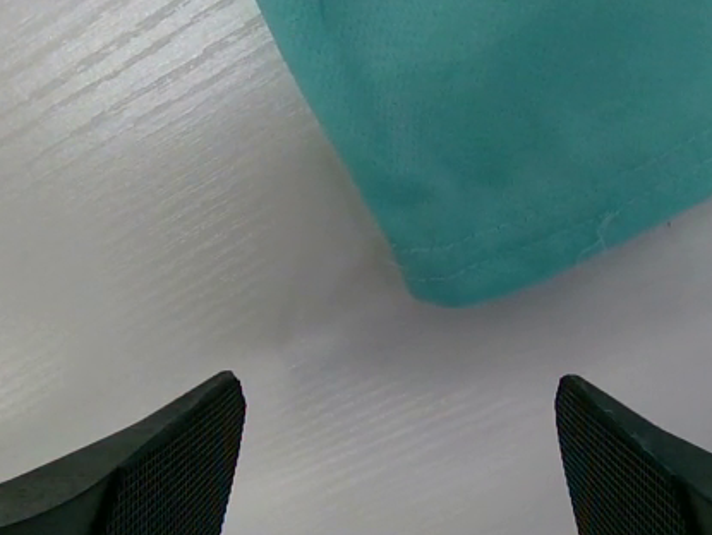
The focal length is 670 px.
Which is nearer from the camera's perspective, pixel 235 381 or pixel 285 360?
pixel 235 381

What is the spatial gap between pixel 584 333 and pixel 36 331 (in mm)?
136

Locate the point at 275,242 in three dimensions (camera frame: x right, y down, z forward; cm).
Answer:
(-1.8, -0.6, 15.9)

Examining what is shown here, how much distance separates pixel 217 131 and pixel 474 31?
0.058 metres

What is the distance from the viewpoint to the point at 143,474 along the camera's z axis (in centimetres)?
9.6

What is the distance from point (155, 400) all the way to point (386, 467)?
6.5cm

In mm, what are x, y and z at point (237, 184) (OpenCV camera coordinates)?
(-26, -18, 154)

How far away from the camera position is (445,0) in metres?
0.137

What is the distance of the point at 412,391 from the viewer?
17.5cm

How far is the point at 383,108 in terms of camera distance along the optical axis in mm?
143

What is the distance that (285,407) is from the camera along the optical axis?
6.95 inches

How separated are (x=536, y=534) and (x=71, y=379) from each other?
138 mm

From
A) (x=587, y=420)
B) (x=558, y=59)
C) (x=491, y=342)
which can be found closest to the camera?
(x=587, y=420)

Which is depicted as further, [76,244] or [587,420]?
[76,244]

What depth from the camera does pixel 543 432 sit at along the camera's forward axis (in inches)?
7.07

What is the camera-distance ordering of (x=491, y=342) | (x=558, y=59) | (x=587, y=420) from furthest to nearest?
(x=491, y=342) > (x=558, y=59) > (x=587, y=420)

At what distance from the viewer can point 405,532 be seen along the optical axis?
0.194m

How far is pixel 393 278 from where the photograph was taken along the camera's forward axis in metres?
0.162

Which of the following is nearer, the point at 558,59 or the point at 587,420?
the point at 587,420

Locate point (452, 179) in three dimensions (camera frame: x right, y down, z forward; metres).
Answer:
(0.021, -0.019, 0.149)

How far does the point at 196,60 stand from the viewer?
0.144 meters

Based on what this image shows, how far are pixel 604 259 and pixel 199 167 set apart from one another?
97 millimetres

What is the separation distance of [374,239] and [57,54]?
0.076 meters
